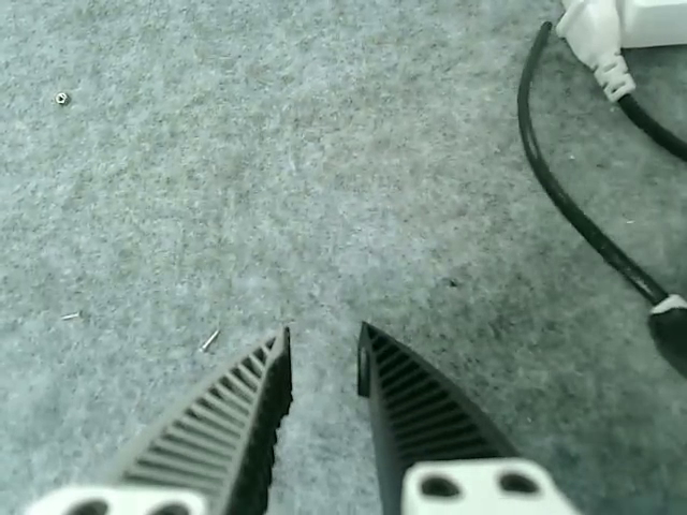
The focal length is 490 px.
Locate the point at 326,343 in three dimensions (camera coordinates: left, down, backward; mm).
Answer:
(2, 28, -149)

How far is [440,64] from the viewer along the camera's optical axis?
17.2 centimetres

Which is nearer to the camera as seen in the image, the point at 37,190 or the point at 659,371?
the point at 659,371

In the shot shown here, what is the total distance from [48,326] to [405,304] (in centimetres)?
12.2

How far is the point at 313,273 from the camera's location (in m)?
0.157

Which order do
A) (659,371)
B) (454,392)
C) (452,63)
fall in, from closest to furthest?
(454,392) → (659,371) → (452,63)

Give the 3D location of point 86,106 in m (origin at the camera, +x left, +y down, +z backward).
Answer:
(0.097, -0.058, -0.193)

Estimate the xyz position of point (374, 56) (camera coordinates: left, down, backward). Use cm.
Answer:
(-1.5, -7.2, -17.8)

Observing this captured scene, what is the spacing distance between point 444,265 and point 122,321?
107mm

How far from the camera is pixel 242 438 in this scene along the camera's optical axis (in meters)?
0.085

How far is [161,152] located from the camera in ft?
0.592

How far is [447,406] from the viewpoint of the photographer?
0.309 feet

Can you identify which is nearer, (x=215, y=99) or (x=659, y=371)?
(x=659, y=371)

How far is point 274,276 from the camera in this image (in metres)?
0.159

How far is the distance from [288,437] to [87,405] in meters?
0.067

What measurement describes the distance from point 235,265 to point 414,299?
0.196 ft

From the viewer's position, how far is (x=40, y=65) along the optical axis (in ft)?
0.662

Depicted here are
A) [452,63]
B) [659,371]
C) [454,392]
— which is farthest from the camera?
[452,63]

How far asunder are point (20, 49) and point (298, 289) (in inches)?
6.47

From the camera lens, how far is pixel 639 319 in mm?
140

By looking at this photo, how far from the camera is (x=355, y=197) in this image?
0.531 ft
